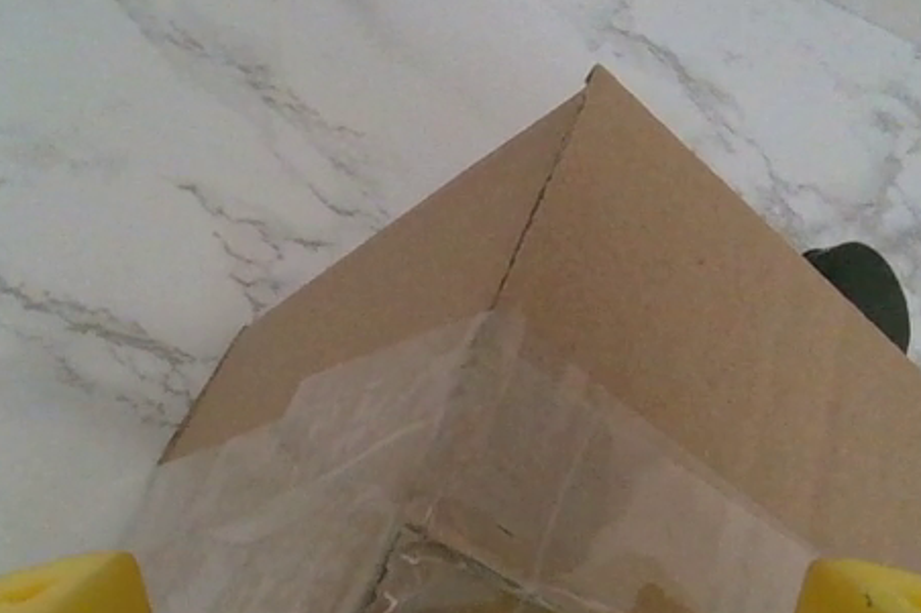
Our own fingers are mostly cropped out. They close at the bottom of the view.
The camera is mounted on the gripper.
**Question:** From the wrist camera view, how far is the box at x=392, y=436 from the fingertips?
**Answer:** approx 0.9 inches

